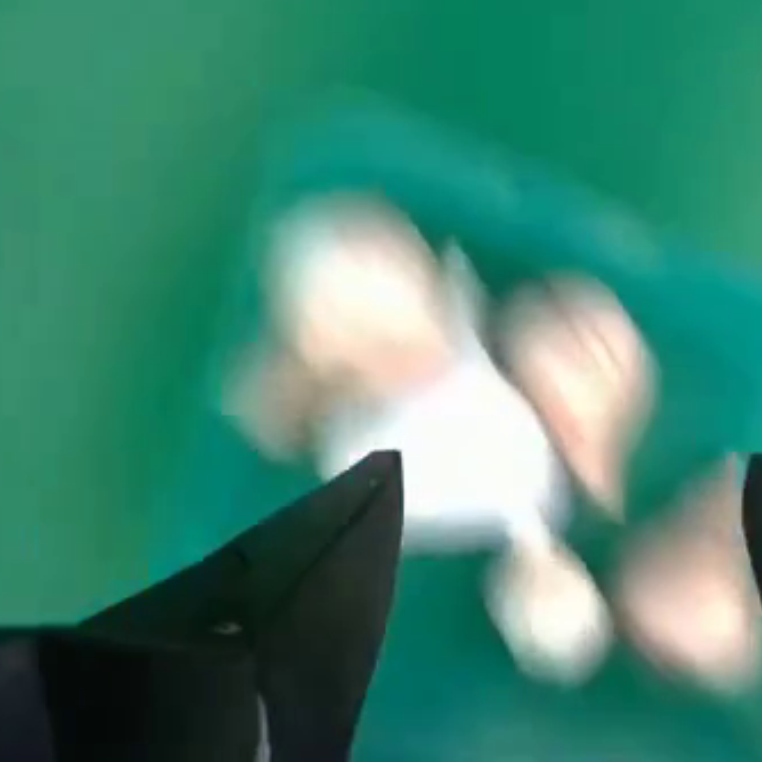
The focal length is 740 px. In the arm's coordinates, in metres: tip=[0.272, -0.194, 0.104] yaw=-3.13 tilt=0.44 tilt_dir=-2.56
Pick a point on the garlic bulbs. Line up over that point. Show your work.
Garlic bulbs: at (432, 409)
Where the gripper would land: (412, 402)
Gap right in the picture ≈ 0.005 m
Gap up in the picture ≈ -0.001 m
Picture right, in the arm's axes = (cos(yaw), sin(yaw)) = (cos(-3.13), sin(-3.13)) = (-1.000, -0.012)
Picture up, in the arm's axes = (-sin(yaw), cos(yaw)) = (0.012, -1.000)
Move = gap right × picture right + gap up × picture up = 0.005 × (-1.000, -0.012) + (-0.001) × (0.012, -1.000) = (-0.005, 0.001) m
Goal = tip + move = (0.272, -0.194) + (-0.005, 0.001) = (0.267, -0.193) m
Length of the move = √((-0.005)² + 0.001²) = 0.005 m
Lined up already (within 0.02 m)? 0.005 < 0.02, so yes
